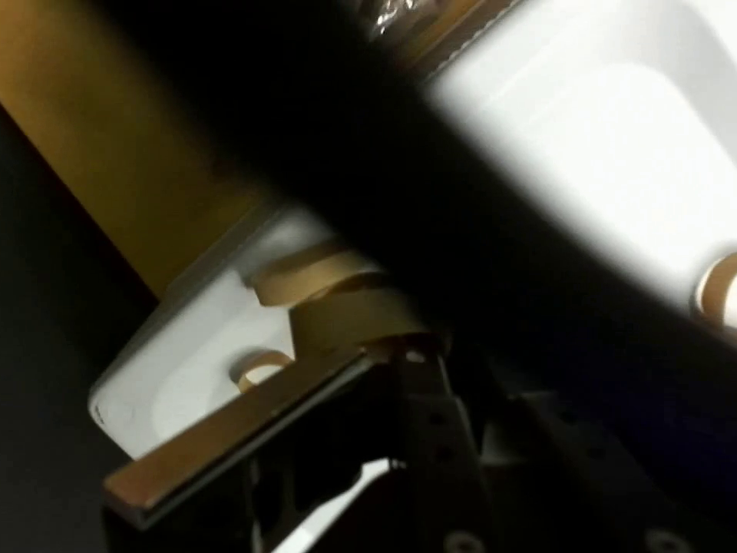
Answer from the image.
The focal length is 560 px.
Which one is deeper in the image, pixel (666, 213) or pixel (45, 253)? pixel (45, 253)
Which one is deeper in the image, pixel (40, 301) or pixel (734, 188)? pixel (40, 301)
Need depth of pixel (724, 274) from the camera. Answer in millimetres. 273 mm
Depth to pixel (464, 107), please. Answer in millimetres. 248 mm
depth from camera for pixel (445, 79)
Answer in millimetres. 244 mm
